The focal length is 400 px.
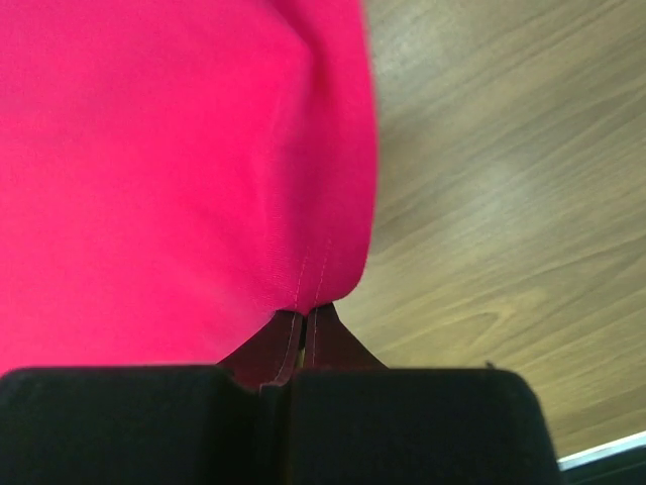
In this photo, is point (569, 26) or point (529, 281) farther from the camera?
point (529, 281)

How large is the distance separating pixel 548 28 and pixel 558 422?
0.760 feet

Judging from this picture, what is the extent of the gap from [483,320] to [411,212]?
80 mm

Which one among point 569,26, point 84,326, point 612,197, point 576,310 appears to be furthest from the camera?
point 84,326

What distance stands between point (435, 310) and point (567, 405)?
4.20 inches

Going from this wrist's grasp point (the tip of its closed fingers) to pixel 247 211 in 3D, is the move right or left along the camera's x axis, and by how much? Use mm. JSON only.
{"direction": "left", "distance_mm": 35}

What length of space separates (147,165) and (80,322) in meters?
0.123

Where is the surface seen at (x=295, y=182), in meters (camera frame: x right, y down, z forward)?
(-0.015, -0.031, 0.199)

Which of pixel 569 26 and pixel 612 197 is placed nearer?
pixel 569 26

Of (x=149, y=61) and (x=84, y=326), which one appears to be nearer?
(x=149, y=61)

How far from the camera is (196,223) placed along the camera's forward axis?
0.720 ft

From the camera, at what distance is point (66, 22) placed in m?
0.187

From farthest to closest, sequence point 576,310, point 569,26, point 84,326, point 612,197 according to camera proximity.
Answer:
point 84,326
point 576,310
point 612,197
point 569,26

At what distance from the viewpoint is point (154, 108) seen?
0.651 ft

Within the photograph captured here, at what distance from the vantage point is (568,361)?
238 millimetres

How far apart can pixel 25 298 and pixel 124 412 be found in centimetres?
28.7

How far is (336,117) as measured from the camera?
19.9cm

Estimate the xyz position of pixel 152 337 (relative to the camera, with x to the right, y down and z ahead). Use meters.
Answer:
(-0.112, 0.060, 0.254)

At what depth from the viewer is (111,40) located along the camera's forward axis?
186 mm

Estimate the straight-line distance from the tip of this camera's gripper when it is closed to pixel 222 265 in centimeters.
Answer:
9.1

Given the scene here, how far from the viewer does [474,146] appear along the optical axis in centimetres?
20.8

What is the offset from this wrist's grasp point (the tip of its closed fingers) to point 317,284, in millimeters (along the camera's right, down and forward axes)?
(3, -6, -12)

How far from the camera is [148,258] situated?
9.20 inches

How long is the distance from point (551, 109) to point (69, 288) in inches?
11.70

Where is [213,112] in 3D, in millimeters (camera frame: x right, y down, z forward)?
(-56, -66, 197)

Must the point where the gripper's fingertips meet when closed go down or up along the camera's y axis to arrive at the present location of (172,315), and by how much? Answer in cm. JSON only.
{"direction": "down", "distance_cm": 2.5}

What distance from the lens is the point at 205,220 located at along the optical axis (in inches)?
8.56
